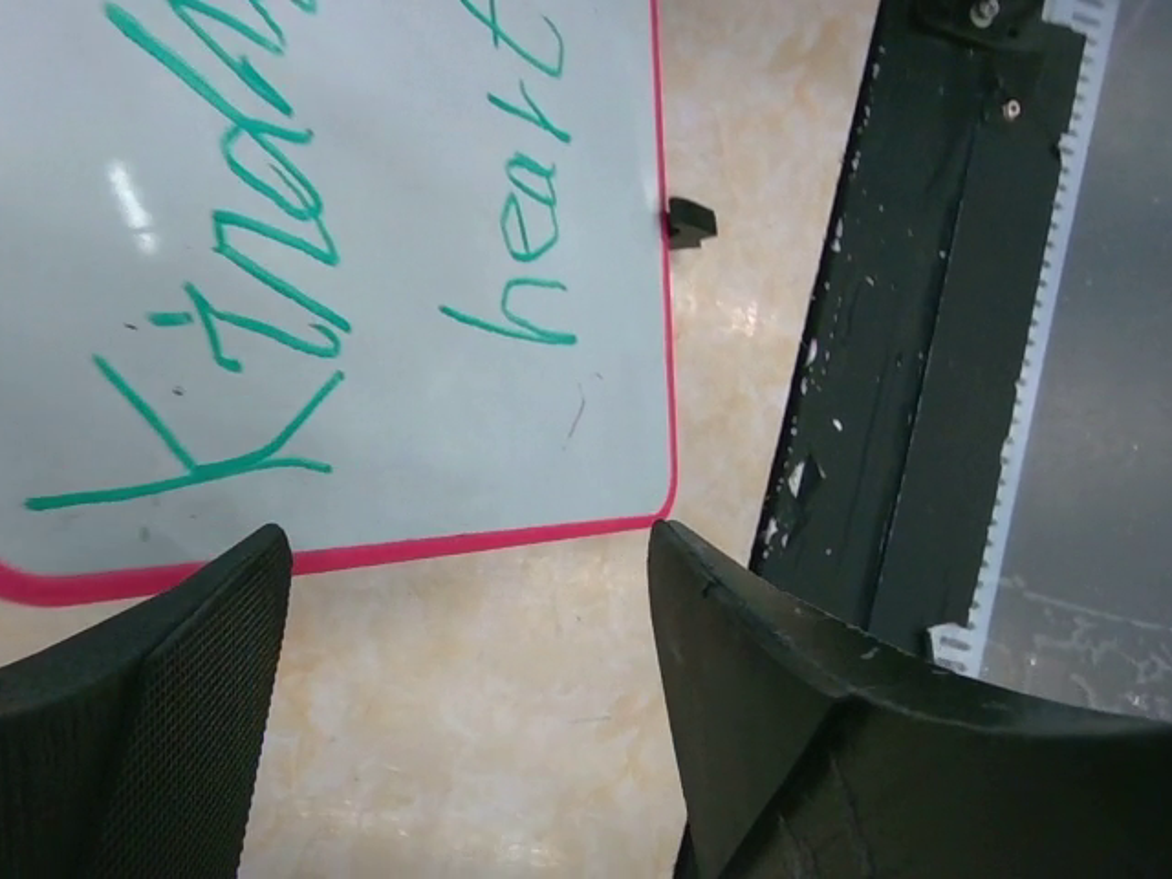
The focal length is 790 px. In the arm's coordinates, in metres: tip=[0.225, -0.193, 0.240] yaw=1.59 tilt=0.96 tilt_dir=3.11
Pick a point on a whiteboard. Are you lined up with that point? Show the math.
Whiteboard: at (288, 266)
Going straight down, the gripper lands at: (447, 531)
Error right in the picture ≈ -0.041 m
Error up in the picture ≈ 0.064 m
Picture right, in the arm's axes = (cos(yaw), sin(yaw)) = (cos(1.59), sin(1.59)) = (-0.019, 1.000)
Picture up, in the arm's axes = (-sin(yaw), cos(yaw)) = (-1.000, -0.019)
Move = error right · picture right + error up · picture up = -0.041 · (-0.019, 1.000) + 0.064 · (-1.000, -0.019) = (-0.063, -0.042) m
Goal = tip + move = (0.225, -0.193) + (-0.063, -0.042) = (0.162, -0.235) m
Distance to move = √((-0.063)² + (-0.042)²) = 0.076 m
Lined up (within 0.02 m)? 0.076 ≥ 0.02, so no
